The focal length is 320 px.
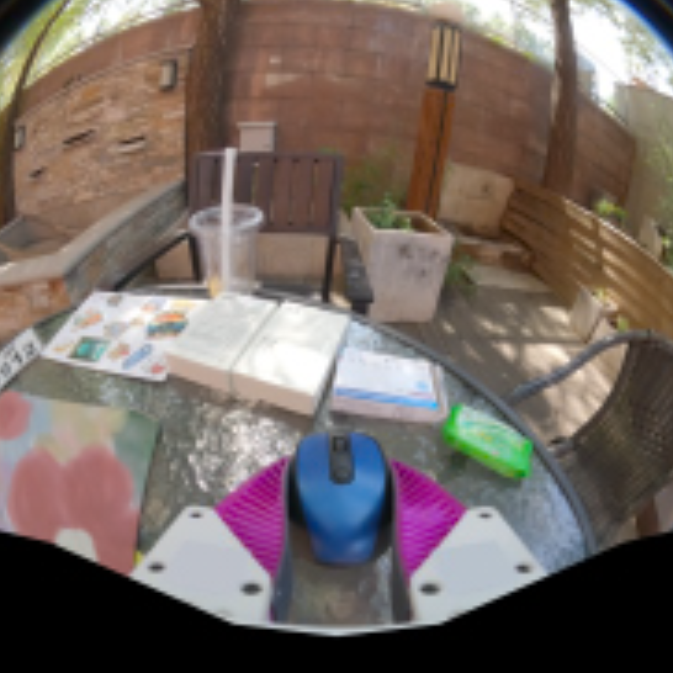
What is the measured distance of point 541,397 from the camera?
1.42 m

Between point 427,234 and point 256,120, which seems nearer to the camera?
point 427,234

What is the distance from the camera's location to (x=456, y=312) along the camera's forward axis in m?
1.90

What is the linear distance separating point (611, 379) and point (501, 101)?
9.345 ft

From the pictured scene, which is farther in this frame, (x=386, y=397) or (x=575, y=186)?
(x=575, y=186)

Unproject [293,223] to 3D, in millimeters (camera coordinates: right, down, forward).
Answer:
(-134, -355, 972)

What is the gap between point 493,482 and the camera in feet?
0.75

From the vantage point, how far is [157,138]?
216.6 centimetres

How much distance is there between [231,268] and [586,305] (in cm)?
238.4

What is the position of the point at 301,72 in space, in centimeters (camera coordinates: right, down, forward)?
(-31.7, -239.5, 216.1)

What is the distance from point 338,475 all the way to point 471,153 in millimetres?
3519

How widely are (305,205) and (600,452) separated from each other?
1.11 metres

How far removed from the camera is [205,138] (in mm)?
2194

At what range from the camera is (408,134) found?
2.63 meters

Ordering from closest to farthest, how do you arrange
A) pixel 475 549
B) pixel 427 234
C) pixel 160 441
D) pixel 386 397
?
pixel 475 549 → pixel 160 441 → pixel 386 397 → pixel 427 234

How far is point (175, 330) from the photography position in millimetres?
341

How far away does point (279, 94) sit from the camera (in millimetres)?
2281

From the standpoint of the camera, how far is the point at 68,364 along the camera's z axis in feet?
0.90

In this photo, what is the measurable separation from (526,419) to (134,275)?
1605 mm

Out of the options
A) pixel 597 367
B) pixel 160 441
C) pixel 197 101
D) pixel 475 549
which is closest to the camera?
pixel 475 549

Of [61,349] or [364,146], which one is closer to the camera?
[61,349]

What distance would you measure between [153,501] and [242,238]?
28.0cm

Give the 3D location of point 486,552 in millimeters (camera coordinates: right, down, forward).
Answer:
(43, 61, 69)
